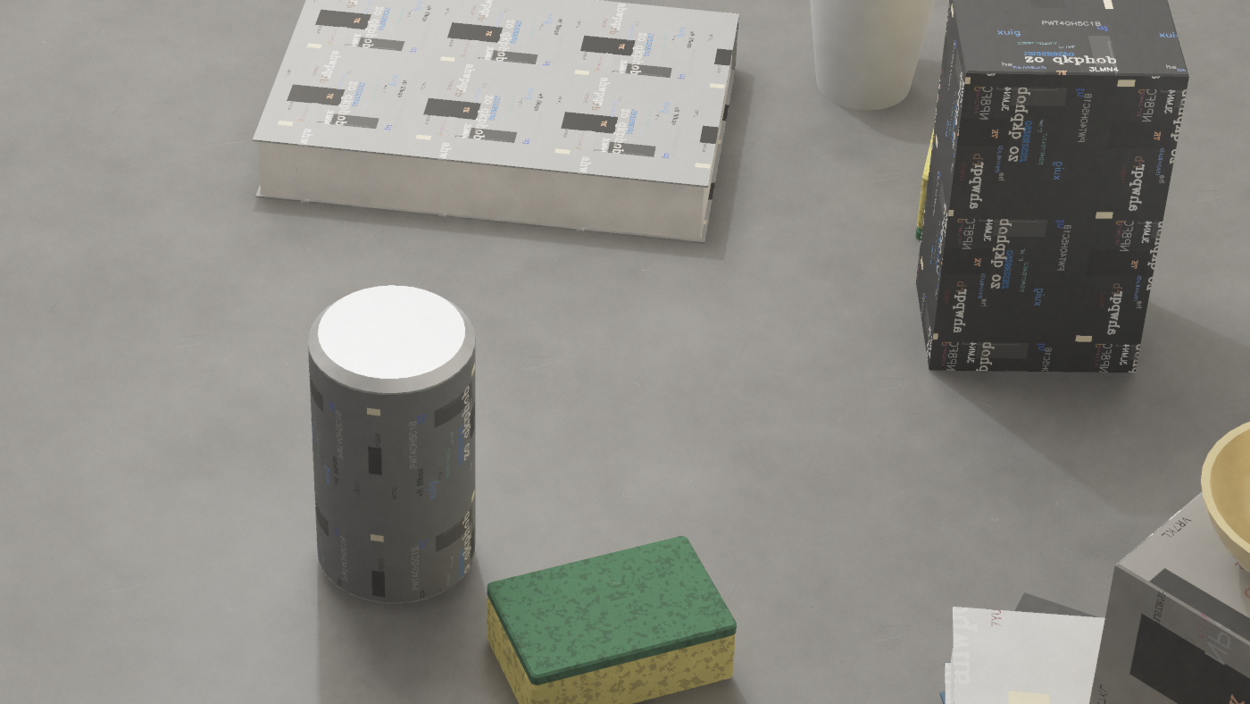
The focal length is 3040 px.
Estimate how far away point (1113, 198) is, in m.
1.320
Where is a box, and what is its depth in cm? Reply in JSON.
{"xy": [1048, 183], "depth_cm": 131.4}
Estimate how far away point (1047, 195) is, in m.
1.318
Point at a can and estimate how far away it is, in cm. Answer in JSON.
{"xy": [394, 443], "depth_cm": 119.3}
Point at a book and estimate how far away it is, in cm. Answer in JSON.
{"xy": [504, 113], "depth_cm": 146.7}
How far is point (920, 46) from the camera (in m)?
1.527
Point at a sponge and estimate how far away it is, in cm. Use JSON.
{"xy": [612, 627], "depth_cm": 120.4}
